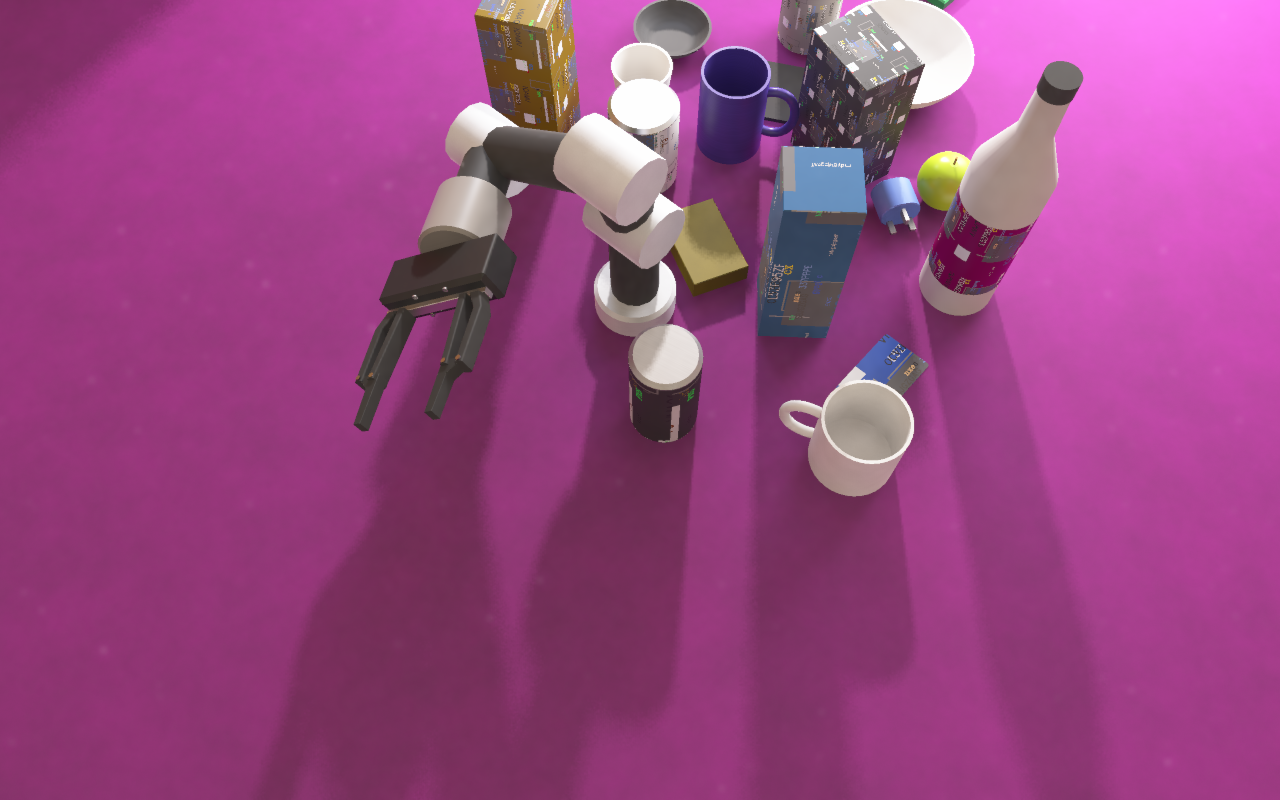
The camera sees the point at [1032, 374] at a depth of 39.4 inches.
The z-distance from the camera to the point at [890, 56] is 38.0 inches.
distance from the bowl located at [673, 26] to the charger located at [895, 203] is roughly 14.5 inches
The distance of the point at [441, 387] from the box located at [530, 61] is about 15.1 inches.
In this photo, of the bowl located at [673, 26] and the can located at [664, 382], the more distant one is the bowl.
The box located at [530, 61] has a depth from the camera of 38.7 inches.
